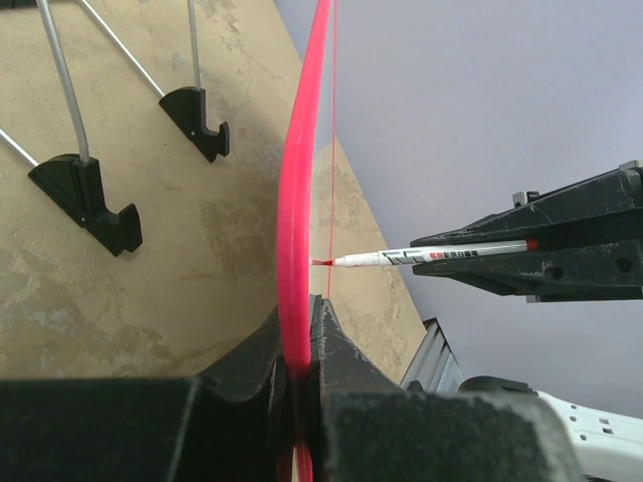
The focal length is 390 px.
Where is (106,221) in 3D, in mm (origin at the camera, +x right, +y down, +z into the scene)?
(-144, -15, 253)

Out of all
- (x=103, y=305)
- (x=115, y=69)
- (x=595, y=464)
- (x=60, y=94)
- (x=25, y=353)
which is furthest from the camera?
(x=595, y=464)

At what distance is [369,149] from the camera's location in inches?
27.76

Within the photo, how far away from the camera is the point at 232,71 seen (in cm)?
48.6

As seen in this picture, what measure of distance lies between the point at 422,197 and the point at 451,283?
16.3cm

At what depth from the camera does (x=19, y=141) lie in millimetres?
244

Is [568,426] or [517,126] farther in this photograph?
[517,126]

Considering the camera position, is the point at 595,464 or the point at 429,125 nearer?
the point at 595,464

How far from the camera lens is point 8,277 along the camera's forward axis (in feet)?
0.694

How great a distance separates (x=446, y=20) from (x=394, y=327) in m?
0.483

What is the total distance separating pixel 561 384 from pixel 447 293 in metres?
0.238

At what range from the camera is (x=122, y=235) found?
0.849 ft

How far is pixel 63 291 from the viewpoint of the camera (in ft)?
0.760

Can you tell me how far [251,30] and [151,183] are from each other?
372mm

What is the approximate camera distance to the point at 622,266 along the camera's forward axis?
0.654ft

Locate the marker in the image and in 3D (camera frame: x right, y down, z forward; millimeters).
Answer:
(432,257), at (65, 8, 245)

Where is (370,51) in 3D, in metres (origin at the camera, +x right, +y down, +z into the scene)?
(0.072, -0.329, 0.666)

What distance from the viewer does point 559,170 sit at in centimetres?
58.5
